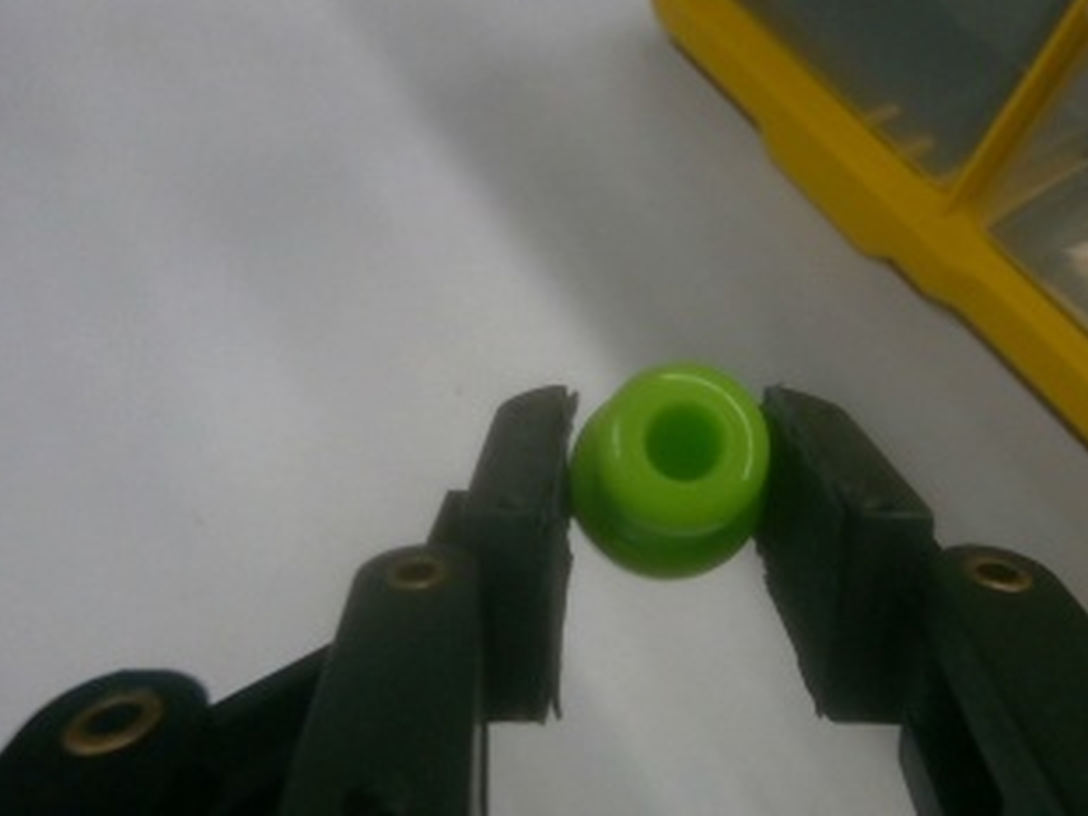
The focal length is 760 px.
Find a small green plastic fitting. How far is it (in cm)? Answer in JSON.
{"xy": [673, 439], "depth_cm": 9.0}
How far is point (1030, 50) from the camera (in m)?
0.177
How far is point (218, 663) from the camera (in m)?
0.170
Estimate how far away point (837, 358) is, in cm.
21.8
